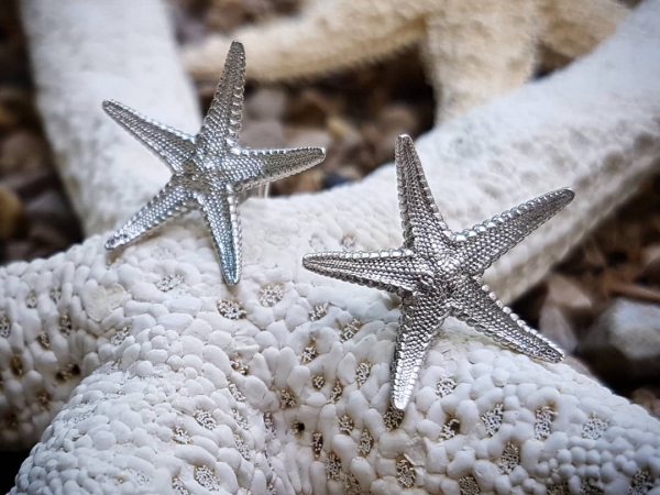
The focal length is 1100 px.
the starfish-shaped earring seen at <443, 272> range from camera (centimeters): 8.2
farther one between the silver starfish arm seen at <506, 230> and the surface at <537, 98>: surface at <537, 98>
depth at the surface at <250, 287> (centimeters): 8.9
